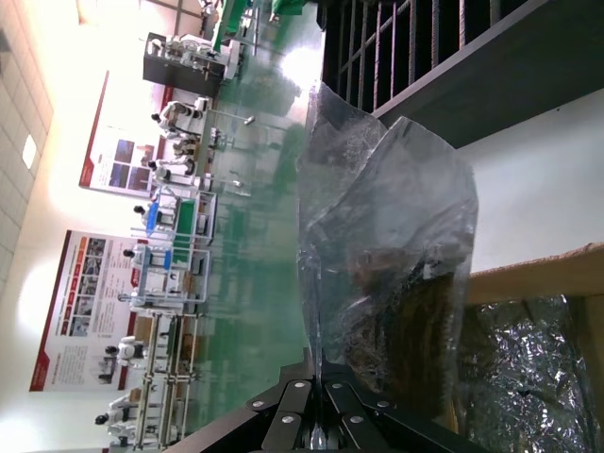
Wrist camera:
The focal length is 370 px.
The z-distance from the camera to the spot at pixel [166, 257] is 263.8 inches.
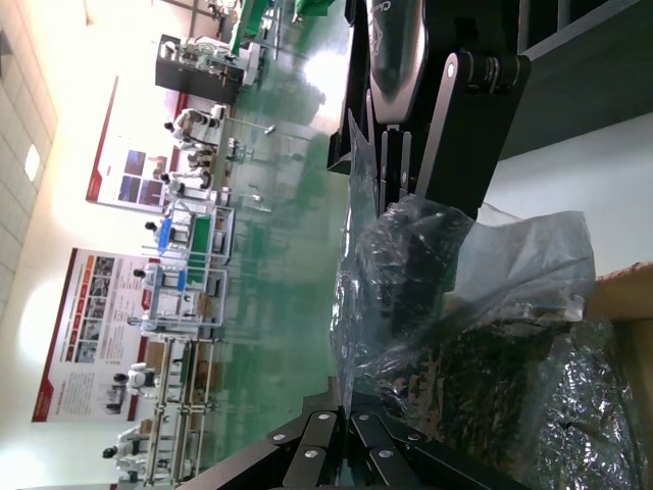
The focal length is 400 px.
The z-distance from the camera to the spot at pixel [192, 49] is 265.6 inches.
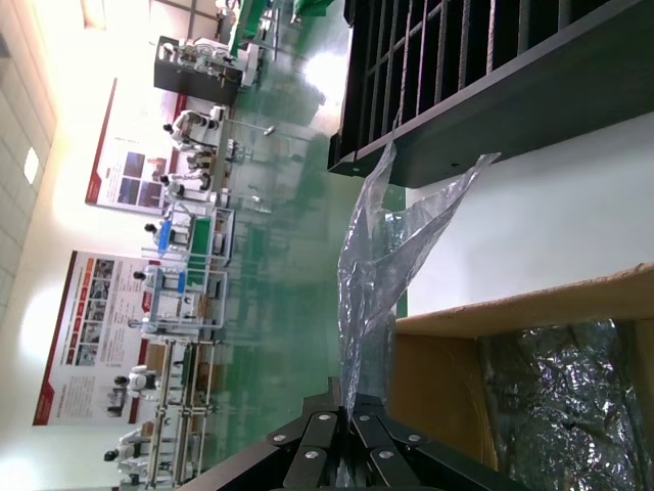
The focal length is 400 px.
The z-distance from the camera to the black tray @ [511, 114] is 15.2 inches.
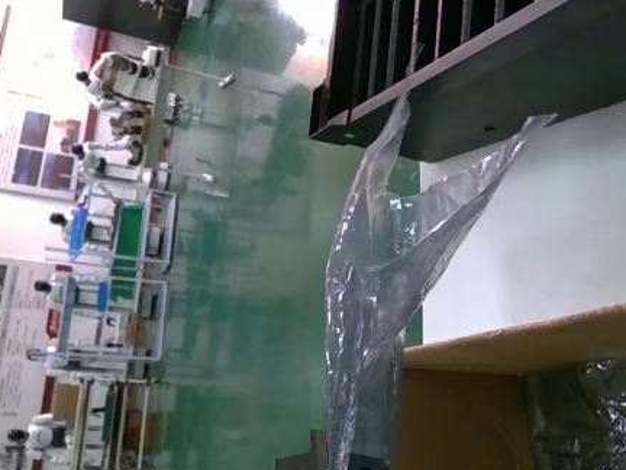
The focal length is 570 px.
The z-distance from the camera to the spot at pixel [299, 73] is 149.3 inches.
